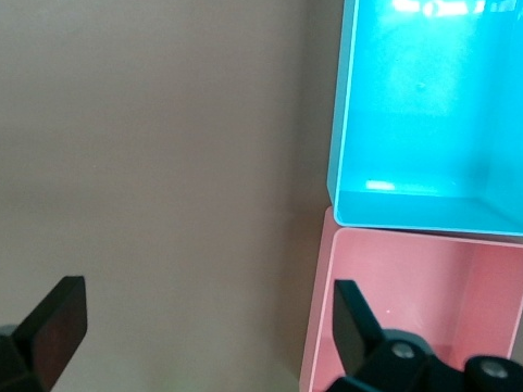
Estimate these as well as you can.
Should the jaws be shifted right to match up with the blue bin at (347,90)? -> Yes
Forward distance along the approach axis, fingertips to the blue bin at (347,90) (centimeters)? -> 30.7 cm
